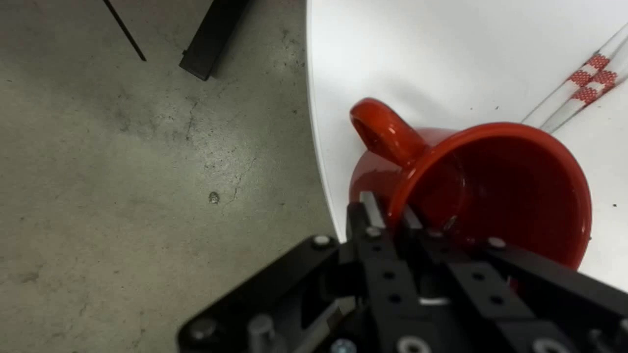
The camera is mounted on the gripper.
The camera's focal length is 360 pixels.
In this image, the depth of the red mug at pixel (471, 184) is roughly 0.214 m.
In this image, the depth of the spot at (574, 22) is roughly 0.222 m.
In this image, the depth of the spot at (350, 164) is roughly 0.232 m.
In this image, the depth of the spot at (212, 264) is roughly 1.045 m.
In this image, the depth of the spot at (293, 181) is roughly 1.027 m.
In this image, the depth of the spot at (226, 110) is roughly 0.985 m.
